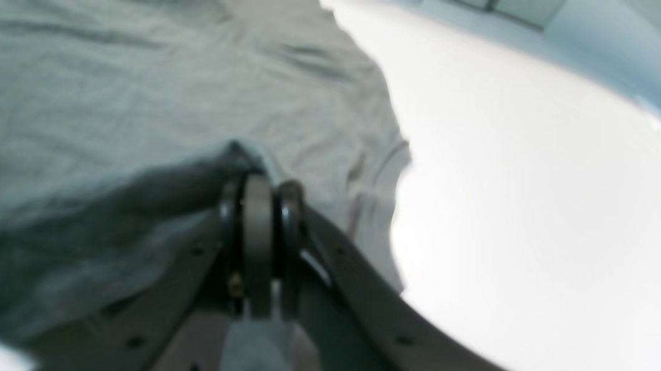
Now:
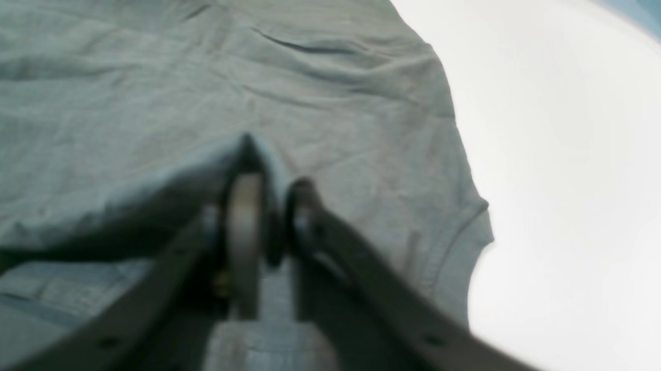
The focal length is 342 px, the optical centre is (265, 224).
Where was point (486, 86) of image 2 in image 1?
[411, 83]
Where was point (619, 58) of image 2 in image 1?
[500, 79]
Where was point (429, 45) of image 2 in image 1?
[374, 57]
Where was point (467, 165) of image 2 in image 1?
[397, 123]
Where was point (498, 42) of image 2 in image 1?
[420, 61]
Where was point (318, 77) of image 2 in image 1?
[302, 65]
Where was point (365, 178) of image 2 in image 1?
[332, 121]
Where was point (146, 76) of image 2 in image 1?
[189, 51]
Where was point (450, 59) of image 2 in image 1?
[388, 67]
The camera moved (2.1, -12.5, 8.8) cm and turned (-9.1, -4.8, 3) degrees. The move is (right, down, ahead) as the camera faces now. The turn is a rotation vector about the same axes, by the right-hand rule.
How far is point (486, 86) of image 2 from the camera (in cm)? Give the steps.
In image 1: (411, 83)
Lens distortion: small
Corrected for the turn = (411, 83) rotated by (9.1, 4.8, -3) degrees = (451, -3)
Shift in y = -3 - 86 = -89 px
Pixels from centre = -3 - 224 = -227 px
Depth = (focal length · move down - pixels from centre · move ahead) / shift = (342 · (-12.5) - (-227) · 8.8) / (-89) = (-4275 - (-1997.6)) / (-89) = -2277.4 / (-89) = 25.6 cm
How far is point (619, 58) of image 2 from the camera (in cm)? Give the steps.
In image 1: (500, 79)
Lens distortion: too large to triangulate
Depth ≈ 28.5 cm
